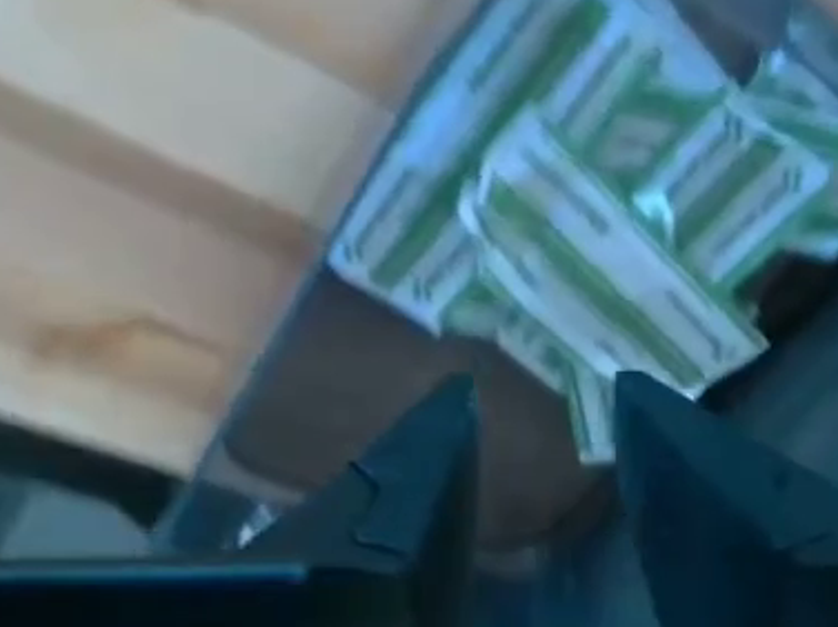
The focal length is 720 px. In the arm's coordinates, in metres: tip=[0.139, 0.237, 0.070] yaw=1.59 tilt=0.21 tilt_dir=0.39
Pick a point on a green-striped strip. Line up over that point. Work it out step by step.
Green-striped strip: pixel (514, 210)
Spot straight below the gripper: (513, 195)
Error right in the picture ≈ 0.001 m
Error up in the picture ≈ -0.004 m
Picture right, in the arm's axes = (cos(yaw), sin(yaw)) = (cos(1.59), sin(1.59)) = (-0.019, 1.000)
Picture up, in the arm's axes = (-sin(yaw), cos(yaw)) = (-1.000, -0.019)
Move = error right · picture right + error up · picture up = 0.001 · (-0.019, 1.000) + (-0.004) · (-1.000, -0.019) = (0.004, 0.001) m
Target = tip + move = (0.139, 0.237) + (0.004, 0.001) = (0.143, 0.238) m
Distance to move = √(0.004² + 0.001²) = 0.004 m
Lined up already (within 0.02 m)? 0.004 < 0.02, so yes
